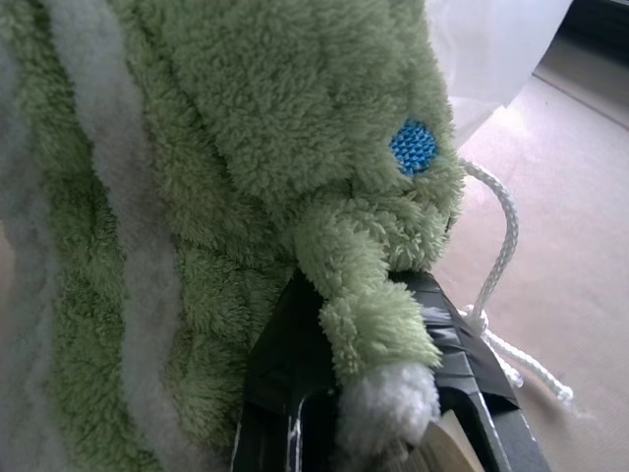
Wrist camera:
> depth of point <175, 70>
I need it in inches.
about 2.5 in
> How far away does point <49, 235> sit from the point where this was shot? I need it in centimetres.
about 8.5 cm
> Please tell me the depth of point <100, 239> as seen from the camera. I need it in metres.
about 0.080 m
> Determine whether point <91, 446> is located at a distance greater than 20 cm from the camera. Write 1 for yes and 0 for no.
0
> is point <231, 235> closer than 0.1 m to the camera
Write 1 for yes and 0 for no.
1
